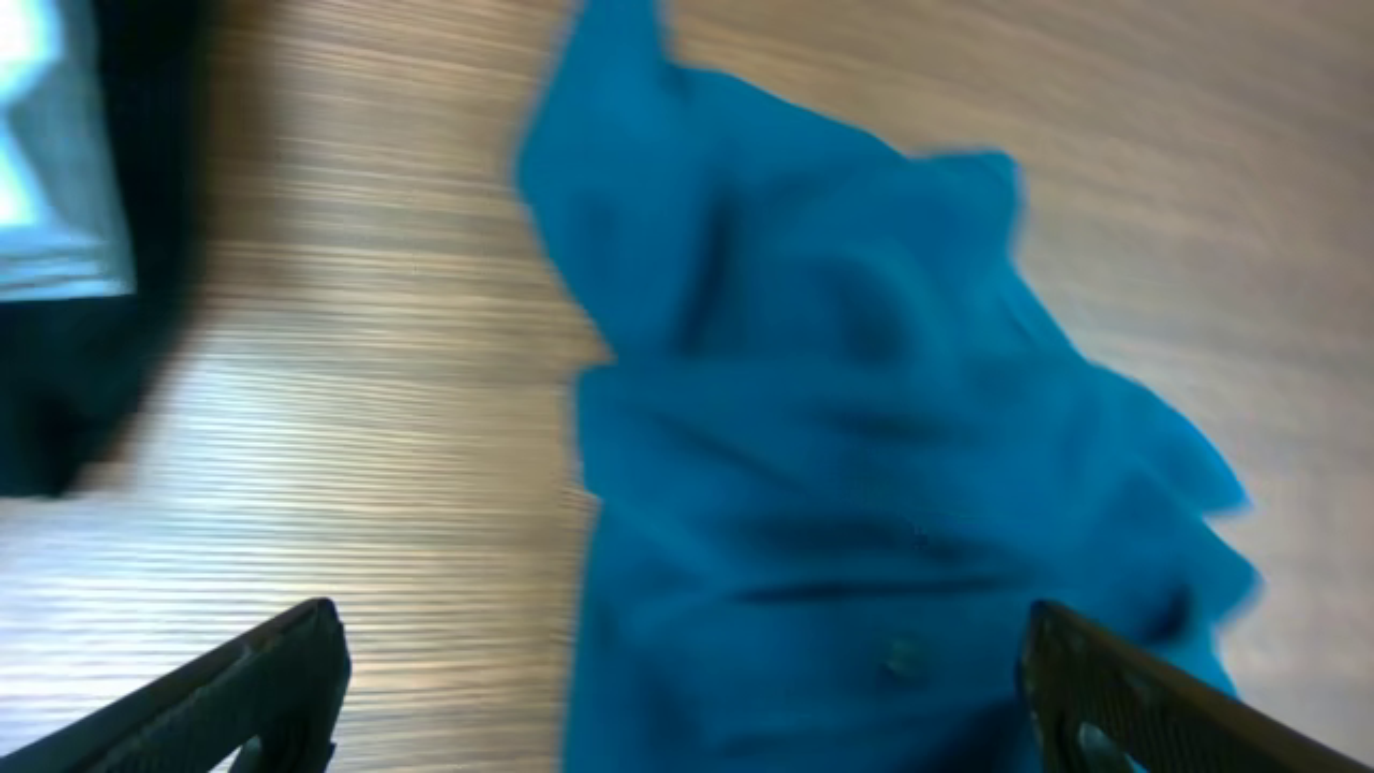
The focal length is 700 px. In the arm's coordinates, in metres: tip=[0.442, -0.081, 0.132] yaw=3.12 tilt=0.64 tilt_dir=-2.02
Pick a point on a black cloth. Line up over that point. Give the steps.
Black cloth: pixel (82, 346)
Spot straight below the gripper: (558, 537)
Error right in the picture ≈ -0.125 m
Error up in the picture ≈ 0.052 m
Picture right, in the arm's axes = (cos(yaw), sin(yaw)) = (cos(3.12), sin(3.12)) = (-1.000, 0.022)
Picture up, in the arm's axes = (-sin(yaw), cos(yaw)) = (-0.022, -1.000)
Move = error right × picture right + error up × picture up = -0.125 × (-1.000, 0.022) + 0.052 × (-0.022, -1.000) = (0.124, -0.055) m
Target = tip + move = (0.442, -0.081) + (0.124, -0.055) = (0.566, -0.136) m
Distance to move = √(0.124² + (-0.055)²) = 0.136 m
Lined up before the move (within 0.02 m)? 0.136 ≥ 0.02, so no
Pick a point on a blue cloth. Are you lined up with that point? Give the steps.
Blue cloth: pixel (874, 471)
Spot straight below the gripper: (558, 537)
Error right in the picture ≈ 0.121 m
Error up in the picture ≈ 0.022 m
Picture right, in the arm's axes = (cos(yaw), sin(yaw)) = (cos(3.12), sin(3.12)) = (-1.000, 0.022)
Picture up, in the arm's axes = (-sin(yaw), cos(yaw)) = (-0.022, -1.000)
Move = error right × picture right + error up × picture up = 0.121 × (-1.000, 0.022) + 0.022 × (-0.022, -1.000) = (-0.121, -0.019) m
Target = tip + move = (0.442, -0.081) + (-0.121, -0.019) = (0.321, -0.100) m
Distance to move = √((-0.121)² + (-0.019)²) = 0.122 m
Lined up (within 0.02 m)? 0.122 ≥ 0.02, so no
